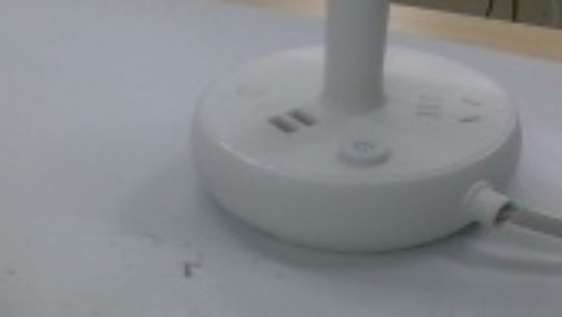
Is the gap between the camera and pixel (441, 199) smaller than 0.5 m? Answer yes or no. Answer: Yes
Is the gap between the camera and pixel (226, 150) smaller than 0.5 m? Answer yes or no. Answer: Yes
Is the gap between the camera and pixel (110, 18) smaller than 0.95 m? Answer yes or no. Answer: Yes
Is the gap between the camera and pixel (31, 193) smaller than 0.4 m? Answer yes or no. Answer: Yes
